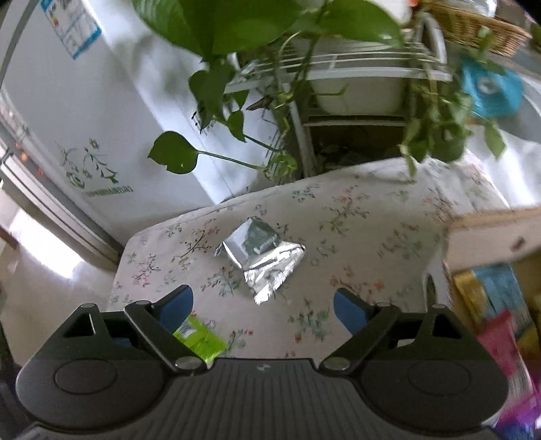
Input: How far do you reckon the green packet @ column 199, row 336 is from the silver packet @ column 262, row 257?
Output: Around 105 millimeters.
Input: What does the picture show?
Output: It shows a gripper over a floral-covered surface with a silver packet on it, with trailing green plants behind and an open box of packages to the right.
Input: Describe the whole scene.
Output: A shiny silver packet lies on a surface covered with a floral cloth, with a small green packet nearby and the dark gripper fingers in the foreground. Leafy green vines hang down from above, near a white wire rack. On the right is an open cardboard box holding colourful packages.
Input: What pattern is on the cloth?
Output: The cloth has a floral pattern of flowers and thin, leafy stems.
